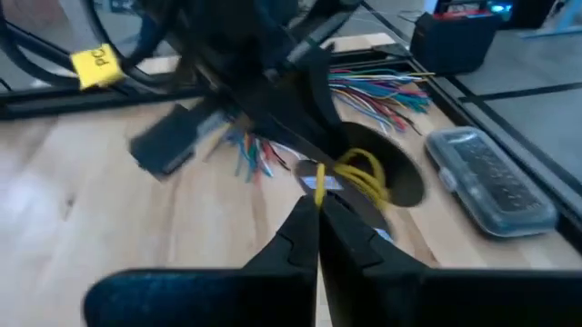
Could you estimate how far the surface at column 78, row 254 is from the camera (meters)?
The surface at column 78, row 254 sits about 0.314 m away.

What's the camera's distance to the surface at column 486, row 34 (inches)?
It's 75.4 in away.

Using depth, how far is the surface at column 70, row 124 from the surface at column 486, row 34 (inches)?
Estimated: 91.5 in.

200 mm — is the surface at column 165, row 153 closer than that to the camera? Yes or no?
Yes.

